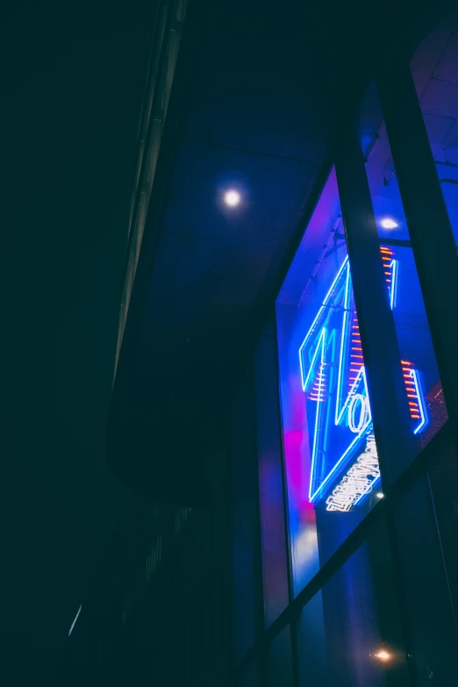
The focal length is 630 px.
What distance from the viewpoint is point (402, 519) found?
3512mm

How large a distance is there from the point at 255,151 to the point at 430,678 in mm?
4276

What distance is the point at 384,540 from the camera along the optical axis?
12.5 feet

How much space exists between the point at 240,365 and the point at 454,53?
4524 mm

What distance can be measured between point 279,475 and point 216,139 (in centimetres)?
328

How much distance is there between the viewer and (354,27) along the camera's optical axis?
4.61m

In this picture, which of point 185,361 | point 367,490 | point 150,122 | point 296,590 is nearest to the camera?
point 367,490

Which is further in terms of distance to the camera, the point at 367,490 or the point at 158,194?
the point at 158,194

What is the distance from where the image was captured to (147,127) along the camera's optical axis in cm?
1080

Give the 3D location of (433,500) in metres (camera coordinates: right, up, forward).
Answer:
(1.18, -0.90, 3.62)

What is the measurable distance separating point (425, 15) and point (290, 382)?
3.42 metres

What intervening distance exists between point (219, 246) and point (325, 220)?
112cm

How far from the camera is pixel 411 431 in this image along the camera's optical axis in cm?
382

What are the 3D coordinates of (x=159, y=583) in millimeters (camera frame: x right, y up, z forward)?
(-1551, -5345, 14008)

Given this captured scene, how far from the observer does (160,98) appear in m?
8.55

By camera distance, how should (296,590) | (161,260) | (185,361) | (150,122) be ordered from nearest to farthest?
(296,590)
(161,260)
(185,361)
(150,122)

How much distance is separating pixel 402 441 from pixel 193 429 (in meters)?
5.03

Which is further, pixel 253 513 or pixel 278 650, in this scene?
pixel 253 513

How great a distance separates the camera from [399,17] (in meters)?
4.38

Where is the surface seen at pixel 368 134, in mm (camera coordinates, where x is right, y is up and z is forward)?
(1144, 1706, 5148)

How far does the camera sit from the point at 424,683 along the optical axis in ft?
10.1

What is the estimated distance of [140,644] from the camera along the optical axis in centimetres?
1488
